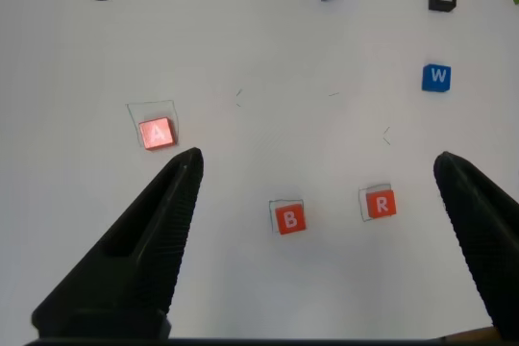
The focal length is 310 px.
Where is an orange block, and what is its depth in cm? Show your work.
Location: (290, 214)
Opposite edges: (276, 221), (304, 216)
Size in pixels = √((304 − 276)² + (221 − 216)²) = 28 px
Actual size ≈ 3.2 cm
Depth = focal length × actual size ÷ size in pixels = 310 × 3.2 ÷ 28 = 35.4 cm
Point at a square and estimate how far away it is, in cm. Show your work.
Location: (156, 129)
Opposite edges: (142, 137), (171, 130)
Size in pixels = √((171 − 142)² + (137 − 130)²) = 30 px
Actual size ≈ 3.1 cm
Depth = focal length × actual size ÷ size in pixels = 310 × 3.1 ÷ 30 = 32.0 cm
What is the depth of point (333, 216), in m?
0.375
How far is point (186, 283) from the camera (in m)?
0.347
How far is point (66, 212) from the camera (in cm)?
32.9
